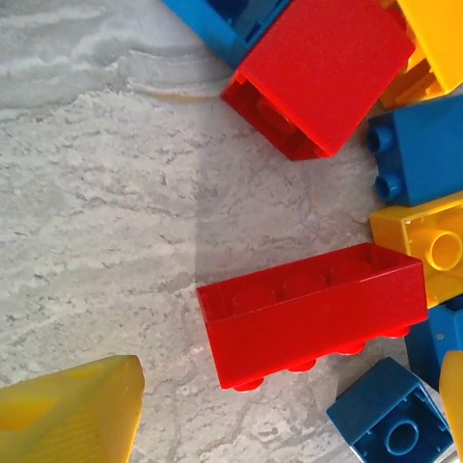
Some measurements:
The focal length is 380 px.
Splitting the picture with one vertical line so the red lego at column 276, row 318 and the blue brick at column 432, row 149 land on different sides, which side gets the blue brick at column 432, row 149: right or left?
A: left
B: right

B

If the image is split into two equal columns numbered 0 and 1 from the right, which holds the blue brick at column 432, row 149, column 1 or column 0?
A: column 0
B: column 1

A

Which of the blue brick at column 432, row 149 or the red lego at column 276, row 318 leaves more empty space between itself and the top of the image?
A: the blue brick
B: the red lego

B

